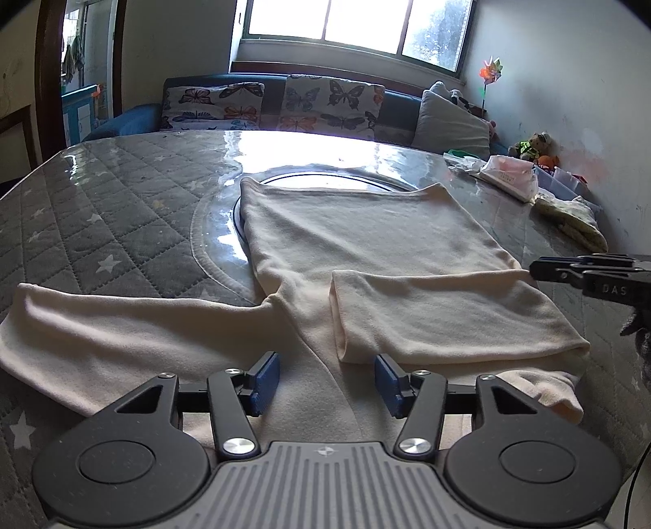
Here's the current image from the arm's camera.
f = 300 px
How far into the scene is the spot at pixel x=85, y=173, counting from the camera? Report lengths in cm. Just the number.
34.3

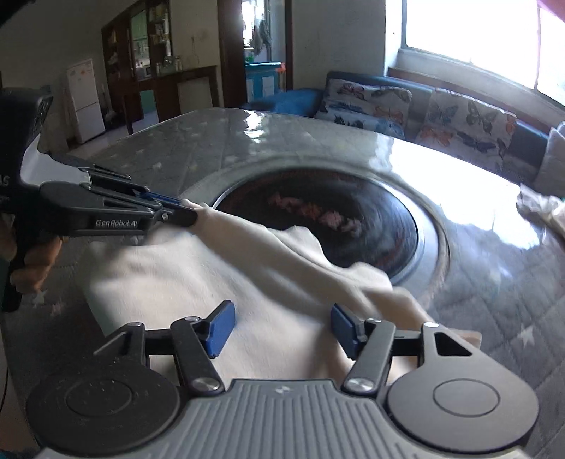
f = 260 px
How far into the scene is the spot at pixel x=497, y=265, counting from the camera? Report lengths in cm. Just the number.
20.9

